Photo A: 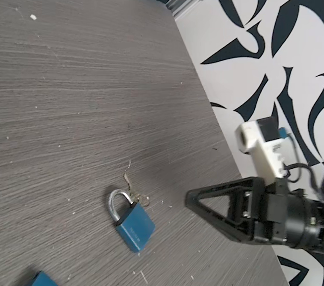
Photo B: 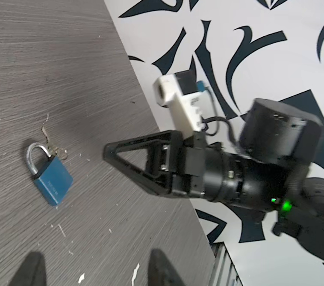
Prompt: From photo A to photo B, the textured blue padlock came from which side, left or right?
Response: Right.

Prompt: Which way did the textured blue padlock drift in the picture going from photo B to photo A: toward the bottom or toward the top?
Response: Toward the bottom.

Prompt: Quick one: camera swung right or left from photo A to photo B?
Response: Right.

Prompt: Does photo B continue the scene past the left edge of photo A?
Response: No.

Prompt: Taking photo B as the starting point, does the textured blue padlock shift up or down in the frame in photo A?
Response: Down.

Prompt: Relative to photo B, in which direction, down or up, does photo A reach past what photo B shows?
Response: Up.

